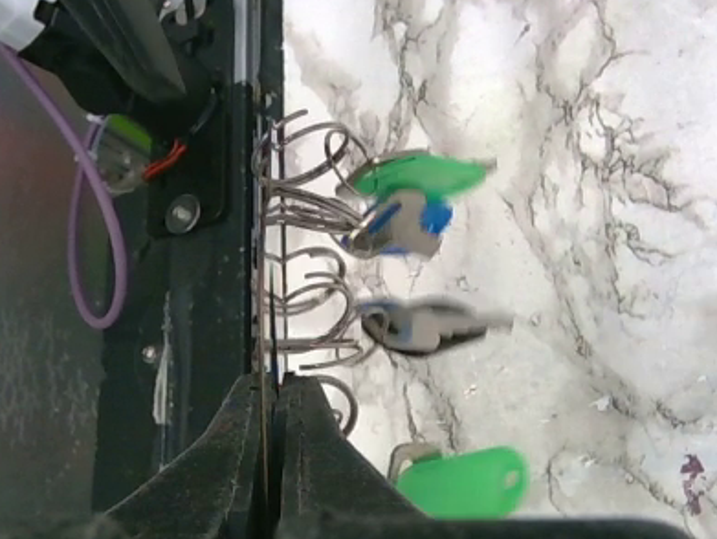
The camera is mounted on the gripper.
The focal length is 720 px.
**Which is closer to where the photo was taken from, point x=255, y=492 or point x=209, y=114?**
point x=255, y=492

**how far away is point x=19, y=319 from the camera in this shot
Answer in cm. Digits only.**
57

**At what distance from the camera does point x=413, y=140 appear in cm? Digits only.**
44

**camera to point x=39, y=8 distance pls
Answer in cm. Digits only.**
40

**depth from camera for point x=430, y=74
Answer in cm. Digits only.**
45

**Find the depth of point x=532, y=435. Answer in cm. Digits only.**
35

